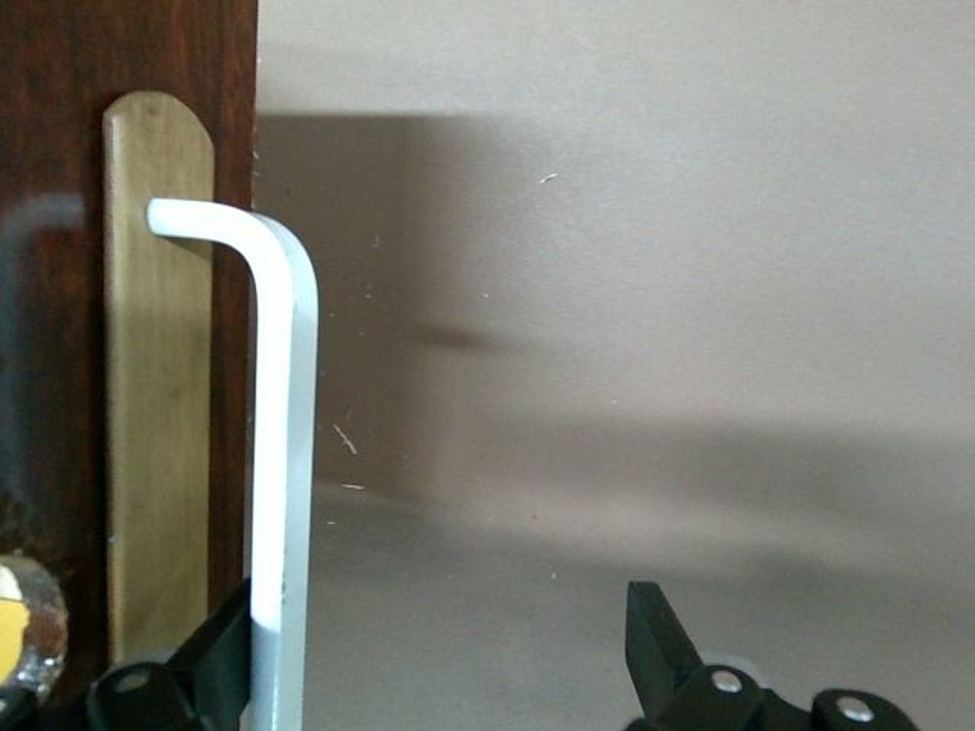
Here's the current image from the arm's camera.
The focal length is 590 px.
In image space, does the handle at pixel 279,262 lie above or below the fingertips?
above
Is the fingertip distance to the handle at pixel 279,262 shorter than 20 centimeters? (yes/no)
yes
